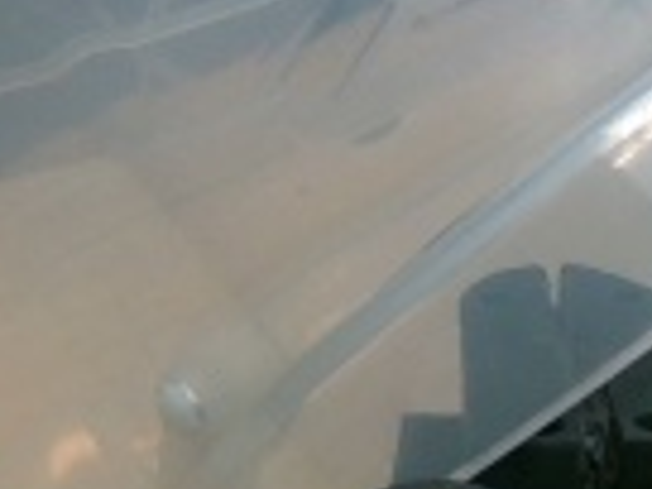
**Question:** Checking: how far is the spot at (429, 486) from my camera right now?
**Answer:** 0.081 meters

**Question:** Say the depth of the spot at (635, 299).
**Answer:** 0.092 meters

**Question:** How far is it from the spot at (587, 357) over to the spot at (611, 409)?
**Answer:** 0.005 meters

